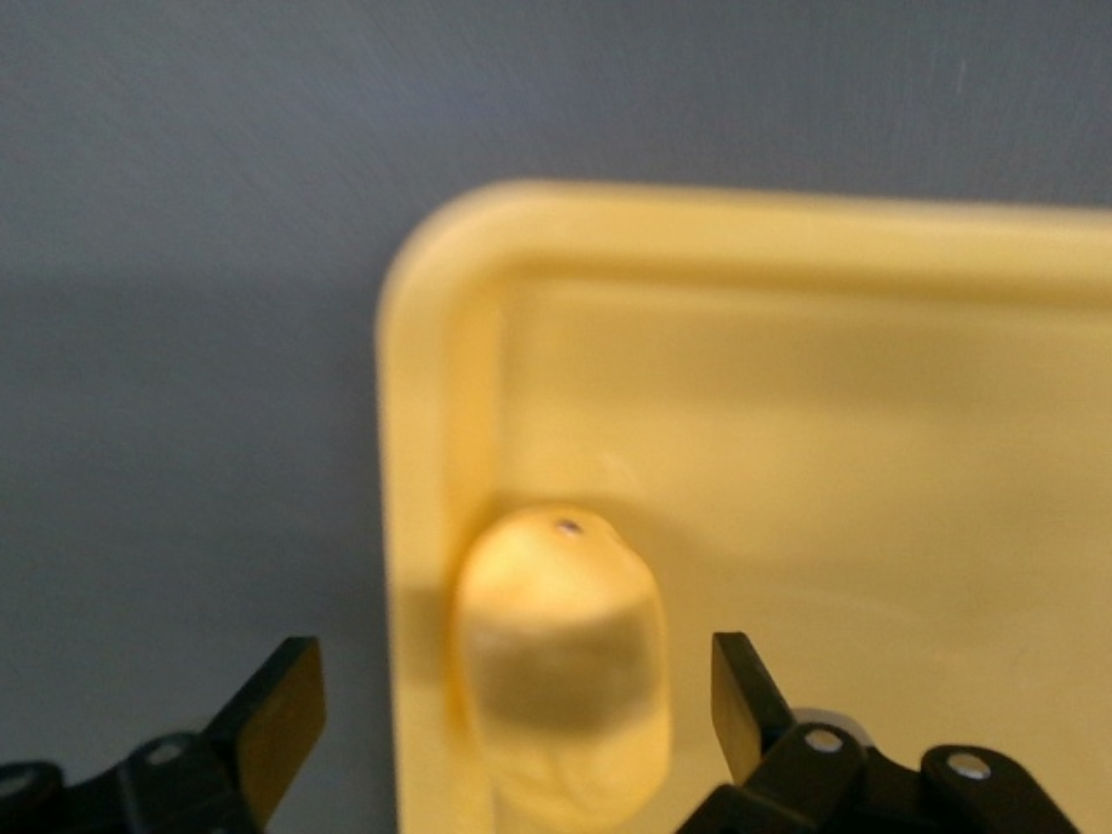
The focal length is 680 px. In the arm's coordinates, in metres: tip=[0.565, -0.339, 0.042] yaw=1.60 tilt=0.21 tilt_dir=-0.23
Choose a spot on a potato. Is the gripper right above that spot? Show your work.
Potato: at (560, 657)
Spot straight below the gripper: (519, 679)
Error right in the image ≈ 0.010 m
Error up in the image ≈ 0.008 m
Image right, in the arm's axes = (cos(yaw), sin(yaw)) = (cos(1.60), sin(1.60)) = (-0.029, 1.000)
Image up, in the arm's axes = (-sin(yaw), cos(yaw)) = (-1.000, -0.029)
Move = error right · image right + error up · image up = 0.010 · (-0.029, 1.000) + 0.008 · (-1.000, -0.029) = (-0.008, 0.010) m
Goal = tip + move = (0.565, -0.339) + (-0.008, 0.010) = (0.557, -0.329) m
Distance to move = √((-0.008)² + 0.010²) = 0.013 m
Lined up (within 0.02 m)? 0.013 < 0.02, so yes
